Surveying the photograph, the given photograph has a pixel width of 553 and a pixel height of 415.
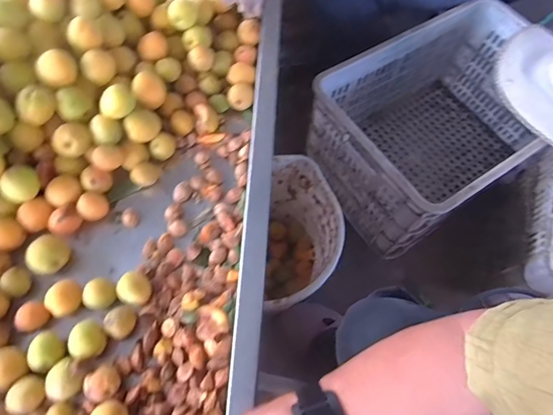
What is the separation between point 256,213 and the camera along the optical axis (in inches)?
17.89

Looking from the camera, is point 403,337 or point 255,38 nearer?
point 403,337

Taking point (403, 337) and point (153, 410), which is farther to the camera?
point (153, 410)

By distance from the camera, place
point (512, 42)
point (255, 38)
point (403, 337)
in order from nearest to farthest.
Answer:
point (403, 337) < point (255, 38) < point (512, 42)

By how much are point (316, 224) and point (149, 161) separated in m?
0.375

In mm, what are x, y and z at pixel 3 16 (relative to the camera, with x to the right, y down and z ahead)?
(-352, -245, 487)

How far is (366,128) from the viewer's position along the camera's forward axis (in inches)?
42.35

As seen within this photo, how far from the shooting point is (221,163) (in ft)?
1.755

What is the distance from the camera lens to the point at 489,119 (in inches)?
43.01

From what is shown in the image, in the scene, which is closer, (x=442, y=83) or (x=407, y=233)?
(x=407, y=233)

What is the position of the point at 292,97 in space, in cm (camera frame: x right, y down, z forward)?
(4.4, -31.7, 111.7)

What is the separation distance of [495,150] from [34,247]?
110.5 cm

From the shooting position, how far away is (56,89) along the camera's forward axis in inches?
18.76

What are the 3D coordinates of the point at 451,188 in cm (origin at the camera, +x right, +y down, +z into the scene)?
(44.8, -4.9, 101.2)

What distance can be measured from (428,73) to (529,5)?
1.791ft

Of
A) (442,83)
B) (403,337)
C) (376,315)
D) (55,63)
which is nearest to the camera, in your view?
(403,337)

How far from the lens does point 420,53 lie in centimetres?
93.0

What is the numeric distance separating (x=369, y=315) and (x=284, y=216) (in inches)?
20.38

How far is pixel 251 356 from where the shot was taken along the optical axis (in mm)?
384

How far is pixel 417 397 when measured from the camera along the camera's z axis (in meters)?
0.284

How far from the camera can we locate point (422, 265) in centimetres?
104.1

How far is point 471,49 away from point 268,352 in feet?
3.001
